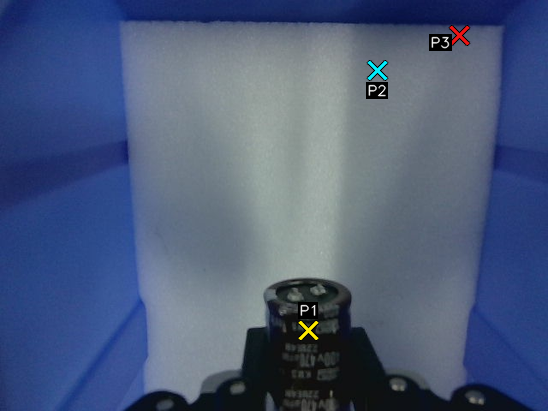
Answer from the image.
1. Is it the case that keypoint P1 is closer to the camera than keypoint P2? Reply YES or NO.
YES
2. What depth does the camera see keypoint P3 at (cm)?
19 cm
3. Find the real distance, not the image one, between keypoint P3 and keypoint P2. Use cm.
4 cm
